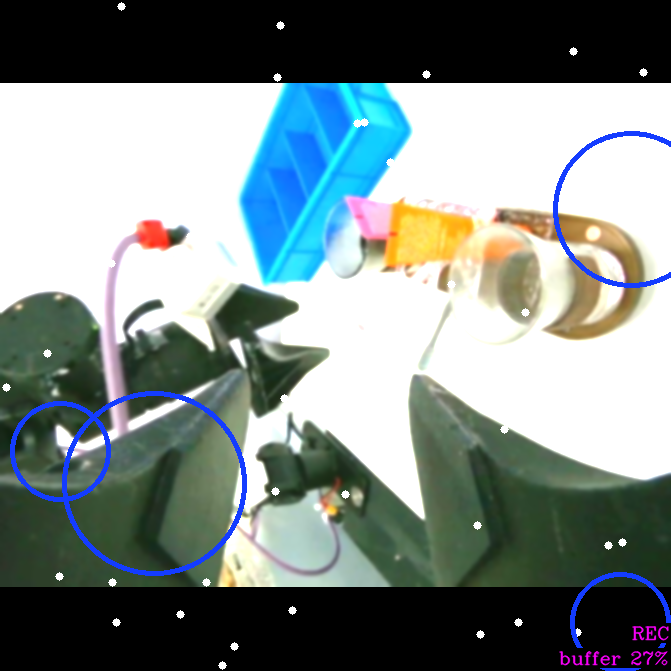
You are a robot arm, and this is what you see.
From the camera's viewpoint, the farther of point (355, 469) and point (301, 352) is point (355, 469).
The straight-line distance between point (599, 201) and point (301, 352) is two hundred seventy-seven millimetres.
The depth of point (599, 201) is three hundred eighty-one millimetres.
